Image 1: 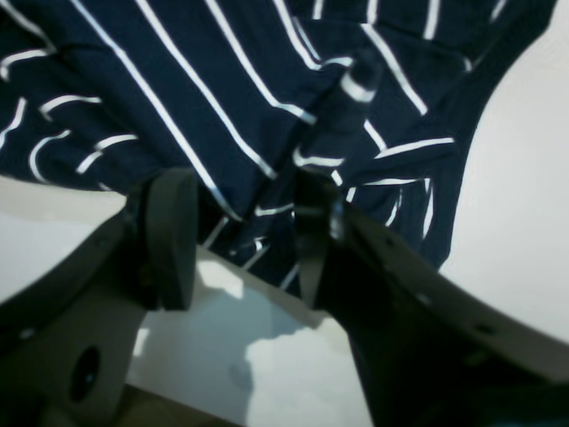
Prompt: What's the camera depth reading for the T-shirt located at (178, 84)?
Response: 16.0 centimetres.

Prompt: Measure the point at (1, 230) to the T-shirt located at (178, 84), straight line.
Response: 14.4 centimetres.

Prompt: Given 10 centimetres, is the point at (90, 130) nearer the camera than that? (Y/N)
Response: N.

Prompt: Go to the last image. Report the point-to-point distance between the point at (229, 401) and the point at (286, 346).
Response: 5.8 centimetres.

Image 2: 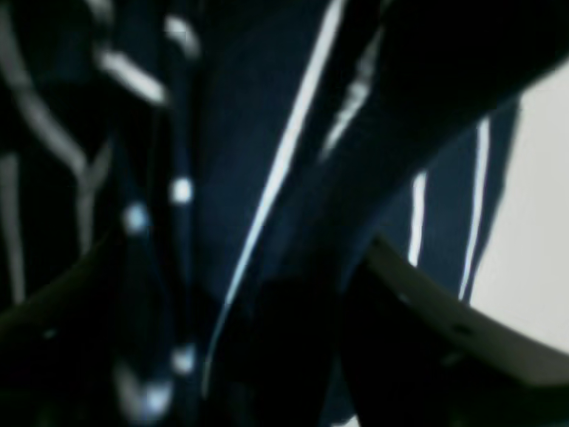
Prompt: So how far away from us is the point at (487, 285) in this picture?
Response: 22.1 centimetres.

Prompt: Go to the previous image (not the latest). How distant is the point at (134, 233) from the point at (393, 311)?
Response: 6.2 centimetres.

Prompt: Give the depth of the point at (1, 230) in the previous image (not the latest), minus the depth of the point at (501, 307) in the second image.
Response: -3.9 centimetres.

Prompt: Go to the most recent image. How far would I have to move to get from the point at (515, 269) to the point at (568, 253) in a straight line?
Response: 4.3 centimetres.

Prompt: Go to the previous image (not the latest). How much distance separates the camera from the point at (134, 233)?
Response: 8.1 centimetres.

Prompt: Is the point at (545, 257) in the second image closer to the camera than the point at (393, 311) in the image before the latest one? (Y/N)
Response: N.

